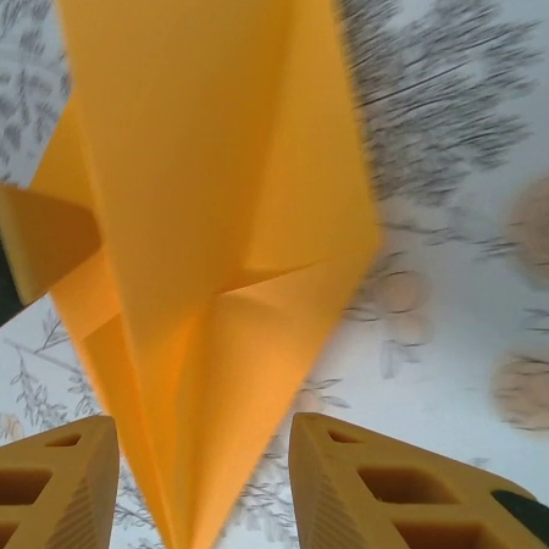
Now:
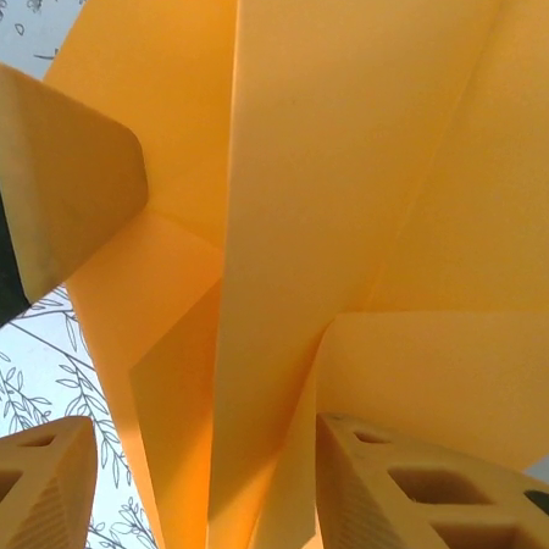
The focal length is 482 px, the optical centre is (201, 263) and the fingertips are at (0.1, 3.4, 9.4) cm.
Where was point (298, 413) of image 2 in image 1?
[209, 384]
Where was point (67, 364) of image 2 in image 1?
[74, 376]
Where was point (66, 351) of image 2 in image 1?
[73, 367]
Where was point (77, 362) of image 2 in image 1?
[80, 374]
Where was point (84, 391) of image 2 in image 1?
[86, 393]
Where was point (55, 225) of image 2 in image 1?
[35, 266]
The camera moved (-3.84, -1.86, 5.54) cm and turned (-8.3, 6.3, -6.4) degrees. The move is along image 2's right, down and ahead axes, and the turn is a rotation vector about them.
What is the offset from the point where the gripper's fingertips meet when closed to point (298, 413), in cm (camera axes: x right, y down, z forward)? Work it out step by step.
Same point in image 1: (209, 384)
Lens distortion: small
Corrected for the turn = (209, 384) rotated by (8.3, -6.3, 6.4) degrees = (147, 310)
Parallax in x = 147 - 298 = -151 px
Pixels from centre = 147 - 201 = -54 px
Depth = (focal length * move right - pixels from centre * move ahead) / parallax = (482 * (-3.84) - (-54) * 5.54) / (-151) = (-1850.88 - (-299.16)) / (-151) = -1551.72 / (-151) = 10.3 cm
Right of the camera = (x - centre x) * depth / focal length = (298 - 201) * 10.3 / 482 = 2.1 cm
Down from the camera = (y - centre y) * depth / focal length = (413 - 263) * 10.3 / 482 = 3.2 cm
From the fingertips = (right, down, depth) - fingertips = (2.1, 3.2, 10.3) - (0.1, 3.4, 9.4) = (2.0, -0.2, 0.9) cm
Would closing now pinch that exact spot? maybe
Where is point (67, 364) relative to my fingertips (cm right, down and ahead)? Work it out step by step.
Same point in image 1: (74, 376)
Lens distortion: small
Corrected for the turn = (74, 376) rotated by (8.3, -6.3, 6.4) degrees = (11, 289)
Parallax in y = 289 - 364 = -75 px
Pixels from centre = 289 - 263 = 26 px
Depth = (focal length * move down - pixels from centre * move ahead) / parallax = (482 * (-1.86) - 26 * 5.54) / (-75) = (-896.52 - 144.04) / (-75) = -1040.56 / (-75) = 13.9 cm
Right of the camera = (x - centre x) * depth / focal length = (67 - 201) * 13.9 / 482 = -3.9 cm
Down from the camera = (y - centre y) * depth / focal length = (364 - 263) * 13.9 / 482 = 2.9 cm
From the fingertips = (right, down, depth) - fingertips = (-3.9, 2.9, 13.9) - (0.1, 3.4, 9.4) = (-4.0, -0.5, 4.5) cm
Would closing now pinch that exact spot? no
